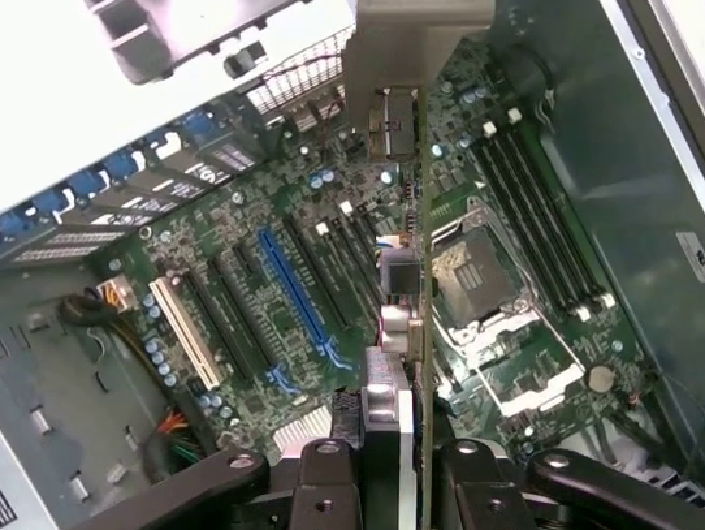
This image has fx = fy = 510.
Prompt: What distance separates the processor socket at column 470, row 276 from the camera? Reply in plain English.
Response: It's roughly 37.1 cm from the lens.

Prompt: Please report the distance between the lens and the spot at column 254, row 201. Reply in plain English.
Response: It's roughly 36.9 cm from the lens.

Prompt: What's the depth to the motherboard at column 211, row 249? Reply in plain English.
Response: Somewhere near 37.1 cm.

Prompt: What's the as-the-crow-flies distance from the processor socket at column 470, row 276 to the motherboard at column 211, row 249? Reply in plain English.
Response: Estimated: 18.8 cm.

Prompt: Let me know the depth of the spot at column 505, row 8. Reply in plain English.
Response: Looks like 27.1 cm.

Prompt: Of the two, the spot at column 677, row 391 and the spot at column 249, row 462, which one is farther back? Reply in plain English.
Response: The spot at column 677, row 391 is the more distant one.

